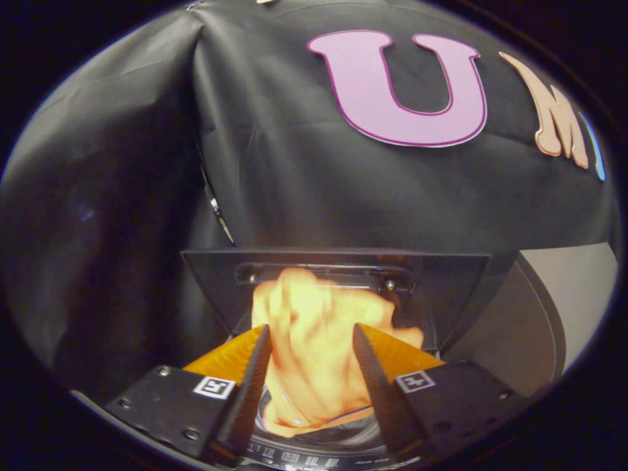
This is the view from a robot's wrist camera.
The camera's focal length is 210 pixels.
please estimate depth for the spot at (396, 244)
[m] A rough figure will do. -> 0.41 meters
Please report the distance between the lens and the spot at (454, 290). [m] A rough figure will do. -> 0.18 meters
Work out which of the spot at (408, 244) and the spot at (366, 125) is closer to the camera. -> the spot at (366, 125)
